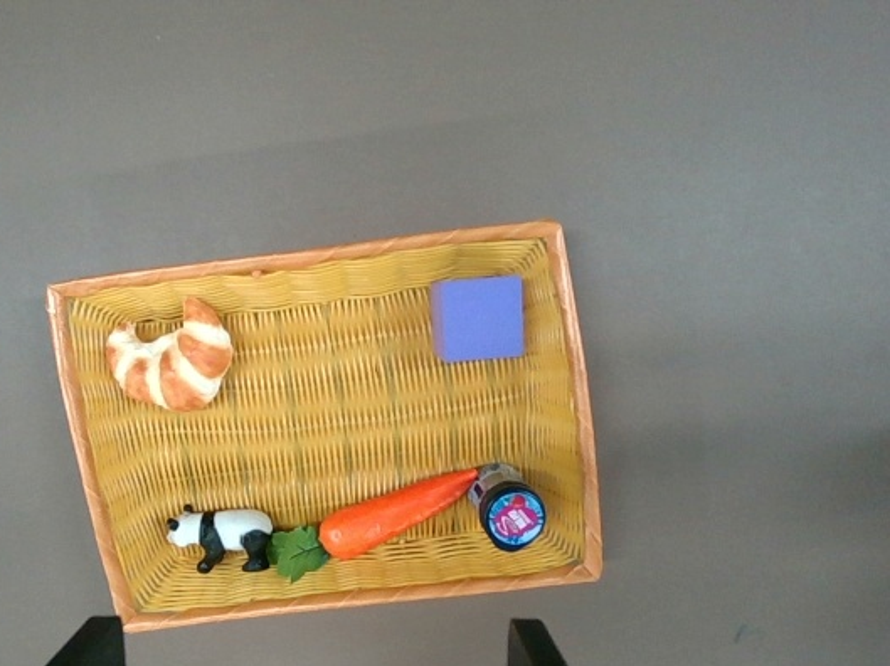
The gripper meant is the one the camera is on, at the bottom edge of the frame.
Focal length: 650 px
* **the croissant at pixel (x=174, y=370) observed depth:** 511 mm
* **TCP correction for the croissant at pixel (x=174, y=370):** Left 134 mm; up 63 mm
* **distance, fingertips to the basket at pixel (x=339, y=411):** 402 mm
